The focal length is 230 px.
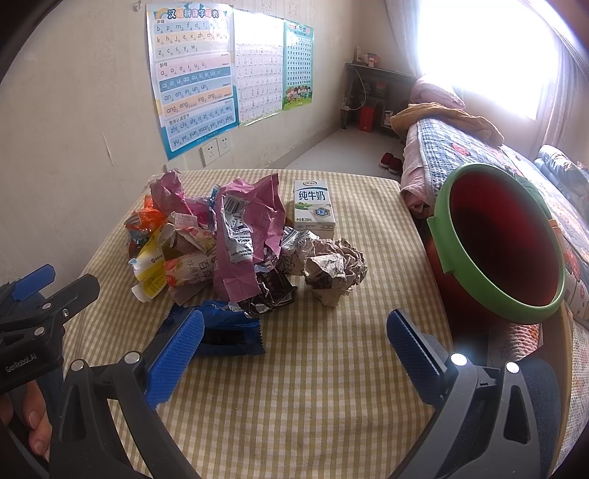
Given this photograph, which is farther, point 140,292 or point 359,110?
point 359,110

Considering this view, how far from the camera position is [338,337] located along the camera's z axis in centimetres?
21.5

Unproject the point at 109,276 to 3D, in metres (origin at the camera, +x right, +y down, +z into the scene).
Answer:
(-0.278, 0.041, 0.255)

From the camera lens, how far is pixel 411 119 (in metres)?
1.05

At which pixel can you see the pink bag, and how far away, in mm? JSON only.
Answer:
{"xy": [250, 235], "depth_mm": 221}

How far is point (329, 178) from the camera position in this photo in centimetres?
43.0

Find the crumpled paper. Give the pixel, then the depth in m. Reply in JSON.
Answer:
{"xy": [335, 270], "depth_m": 0.190}

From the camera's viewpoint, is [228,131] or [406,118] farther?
[406,118]

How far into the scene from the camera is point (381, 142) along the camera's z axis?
1.84 meters

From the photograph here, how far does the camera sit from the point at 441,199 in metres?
0.24

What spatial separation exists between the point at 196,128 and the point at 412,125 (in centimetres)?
113.6

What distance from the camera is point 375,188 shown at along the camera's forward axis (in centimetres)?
40.6

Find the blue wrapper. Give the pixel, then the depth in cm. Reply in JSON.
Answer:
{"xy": [230, 333], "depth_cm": 17.2}

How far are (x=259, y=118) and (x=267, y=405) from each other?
3.790 feet

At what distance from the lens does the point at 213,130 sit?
2.560 feet

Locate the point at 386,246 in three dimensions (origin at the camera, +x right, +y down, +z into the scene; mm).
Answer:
(130, -4, 302)

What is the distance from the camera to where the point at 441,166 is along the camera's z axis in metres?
0.41

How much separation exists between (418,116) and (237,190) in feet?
4.32

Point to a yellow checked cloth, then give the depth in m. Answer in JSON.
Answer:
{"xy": [313, 387], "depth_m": 0.181}

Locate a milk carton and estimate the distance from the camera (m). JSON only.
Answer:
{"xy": [314, 207], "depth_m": 0.296}

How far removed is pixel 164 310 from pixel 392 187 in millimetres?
444
